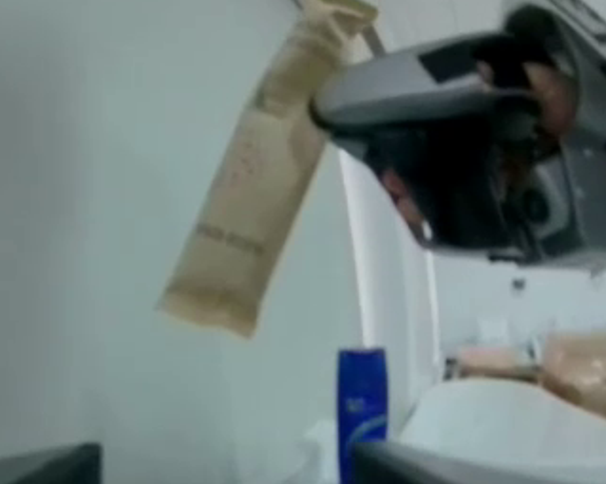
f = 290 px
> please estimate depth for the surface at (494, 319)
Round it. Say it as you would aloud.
three hundred thirty-nine centimetres
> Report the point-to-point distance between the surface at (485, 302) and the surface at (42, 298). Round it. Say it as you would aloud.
four hundred twenty-seven centimetres
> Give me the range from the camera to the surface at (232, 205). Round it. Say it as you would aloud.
twelve centimetres
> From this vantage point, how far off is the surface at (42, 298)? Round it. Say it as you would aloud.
twenty centimetres
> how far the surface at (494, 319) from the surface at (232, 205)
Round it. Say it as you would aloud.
four hundred twenty-one centimetres
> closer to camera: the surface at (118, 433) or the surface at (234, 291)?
the surface at (234, 291)
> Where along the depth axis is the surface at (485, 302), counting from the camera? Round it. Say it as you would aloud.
three hundred fifty-one centimetres
